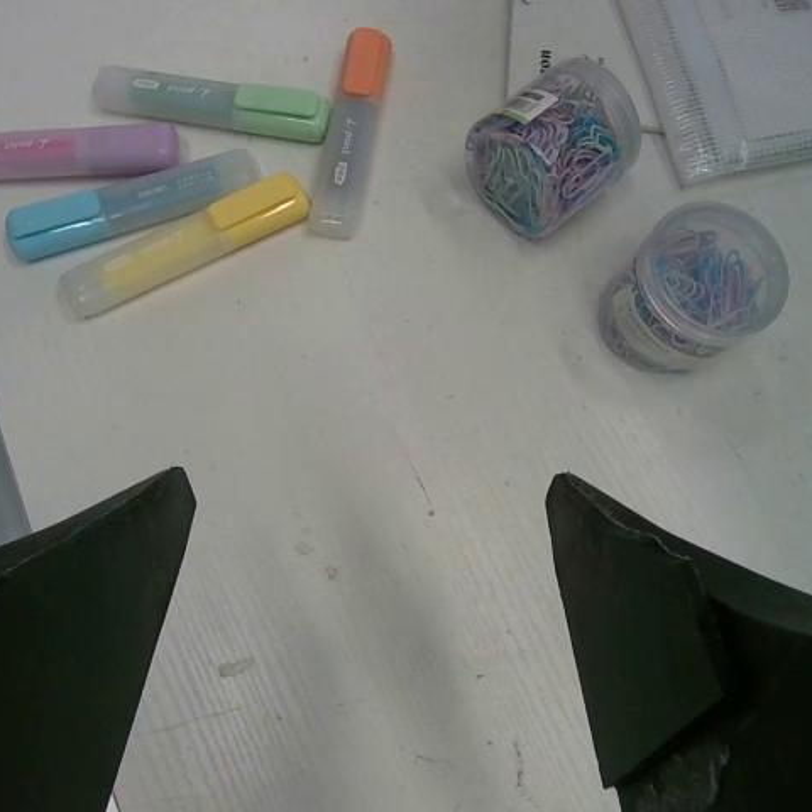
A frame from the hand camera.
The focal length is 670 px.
Operator: If a robot that mixes up left and right were told to grab the one on the right in this view, which of the jar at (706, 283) or the pink highlighter at (122, 148) would it grab?
Robot: the pink highlighter
Operator: Would the right arm have the shorter reach to the jar, if arms stood at the photo's left and right edges?
Robot: yes
Operator: If this image were rotated 180 degrees, which side of the pink highlighter at (122, 148) would the gripper be on, right or left?
Robot: left
Operator: In image coordinates where y increases downward, which object has the smaller y value: the pink highlighter at (122, 148) or the jar?
Robot: the pink highlighter
